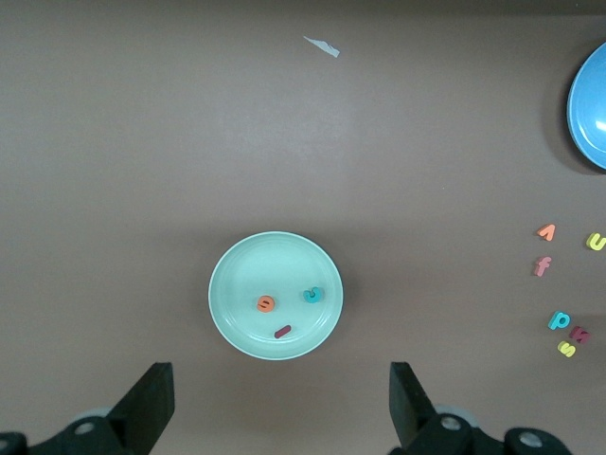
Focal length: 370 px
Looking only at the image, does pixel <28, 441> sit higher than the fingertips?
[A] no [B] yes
A
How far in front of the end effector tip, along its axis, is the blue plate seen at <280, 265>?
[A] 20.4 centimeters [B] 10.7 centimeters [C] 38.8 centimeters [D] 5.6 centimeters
C
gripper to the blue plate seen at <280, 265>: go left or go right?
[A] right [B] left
B
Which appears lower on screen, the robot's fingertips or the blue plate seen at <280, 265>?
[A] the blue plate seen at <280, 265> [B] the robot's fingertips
B
